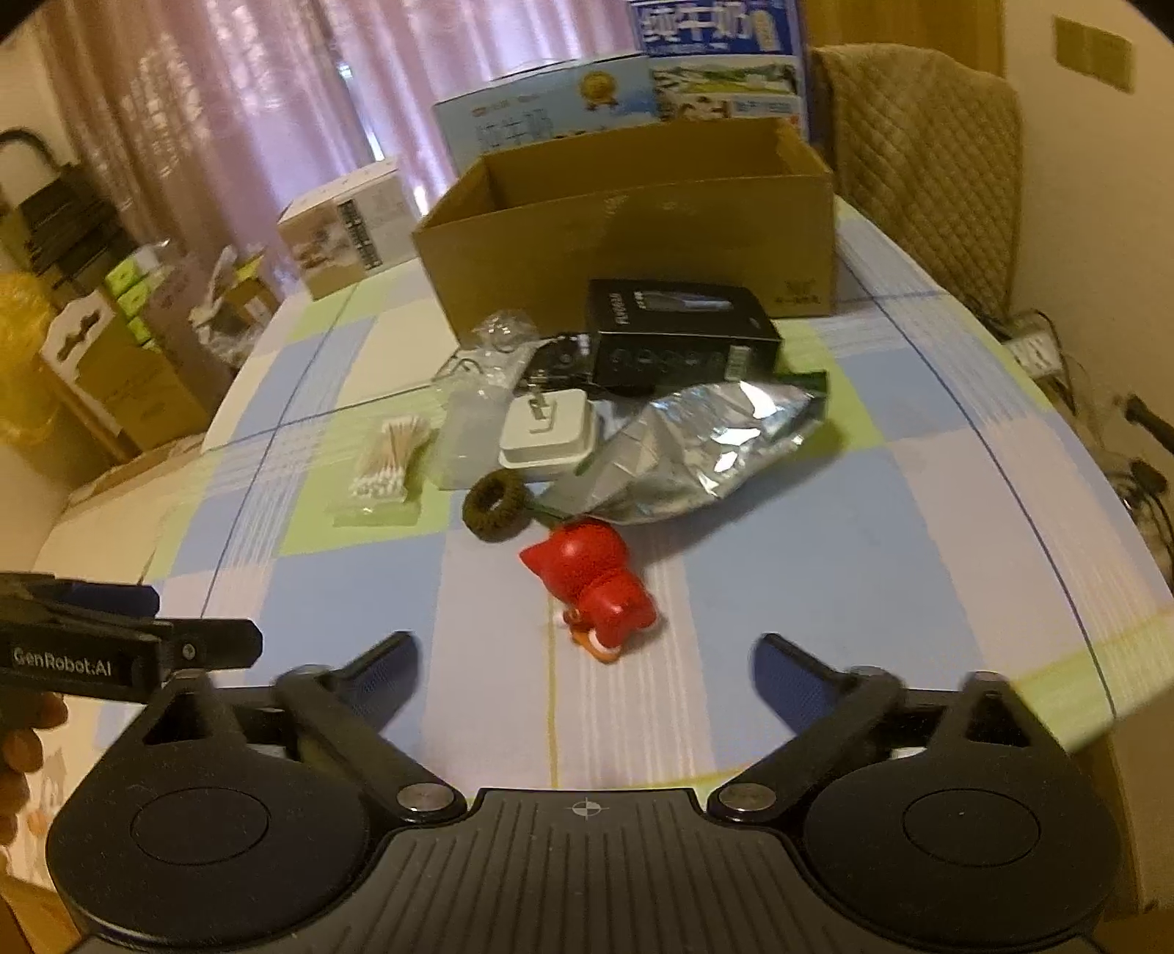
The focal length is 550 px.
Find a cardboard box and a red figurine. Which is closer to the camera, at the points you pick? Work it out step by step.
Cardboard box: at (731, 200), depth ≈ 34.6 cm
Red figurine: at (580, 564), depth ≈ 26.8 cm
Comparison: 26.8 < 34.6
Closer to the camera: red figurine
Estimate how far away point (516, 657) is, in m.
0.284
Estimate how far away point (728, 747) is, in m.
0.229
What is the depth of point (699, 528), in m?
0.311
